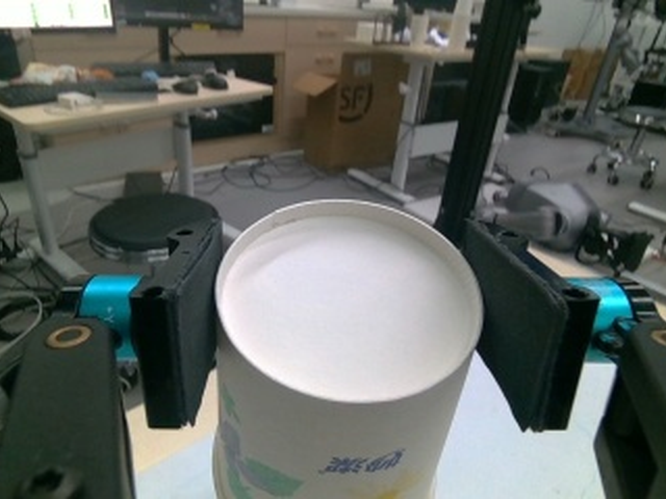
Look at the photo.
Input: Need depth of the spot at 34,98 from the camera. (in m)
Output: 1.114 m
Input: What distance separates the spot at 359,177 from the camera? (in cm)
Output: 258.0 cm
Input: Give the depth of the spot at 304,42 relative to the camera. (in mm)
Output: 2665 mm
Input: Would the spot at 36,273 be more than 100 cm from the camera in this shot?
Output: yes
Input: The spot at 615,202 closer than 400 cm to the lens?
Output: yes
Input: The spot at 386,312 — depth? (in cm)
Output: 8.1 cm
